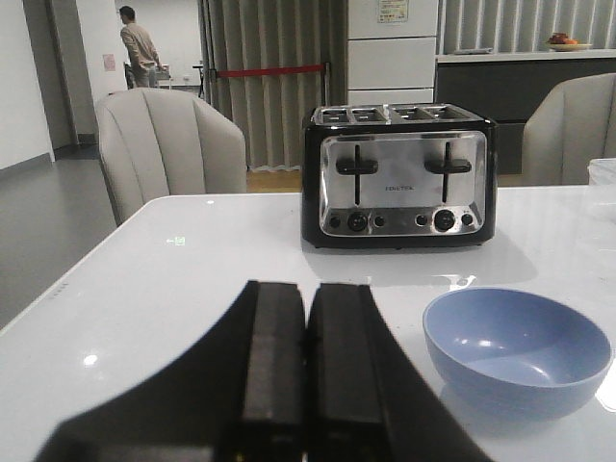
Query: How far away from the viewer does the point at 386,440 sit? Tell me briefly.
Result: I'd estimate 0.067 m.
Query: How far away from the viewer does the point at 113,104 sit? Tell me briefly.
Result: I'd estimate 1.506 m.
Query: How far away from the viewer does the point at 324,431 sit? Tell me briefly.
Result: I'd estimate 0.071 m.
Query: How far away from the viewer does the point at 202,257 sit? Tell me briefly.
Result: I'd estimate 0.661 m.
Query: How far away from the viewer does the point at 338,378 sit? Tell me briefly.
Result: I'd estimate 0.080 m.
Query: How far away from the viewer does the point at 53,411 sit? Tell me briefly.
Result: I'd estimate 0.381 m.
